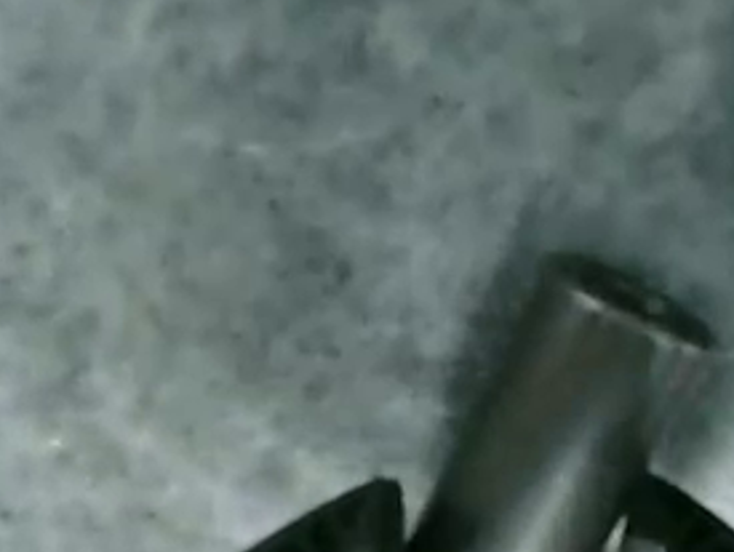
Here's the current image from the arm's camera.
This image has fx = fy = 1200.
> So how far away from us is the spot at pixel (x=375, y=446) in this picture? Tell me briefly.
Around 125 mm.
> In this picture, how far from the camera is the spot at pixel (x=463, y=188)? Tell me briefly.
The camera is 116 mm from the spot at pixel (x=463, y=188).
> depth of the spot at pixel (x=318, y=540)
Tell me briefly.
Looks like 111 mm.
> Where along the depth axis is the spot at pixel (x=724, y=300), counting from the camera? Tell me briefly.
Estimated at 117 mm.
> does the camera sit more than 51 mm from the spot at pixel (x=204, y=268)
Answer yes or no.
Yes
> Camera distance of the spot at pixel (x=601, y=446)? Tell me briefly.
Looks like 112 mm.
> What depth would a depth sensor at the camera report for the spot at pixel (x=201, y=257)? Tell me briefly.
Around 120 mm.
> how far is the spot at pixel (x=375, y=446) from the spot at pixel (x=601, y=446) in real life
Tell me briefly.
Looks like 25 mm.
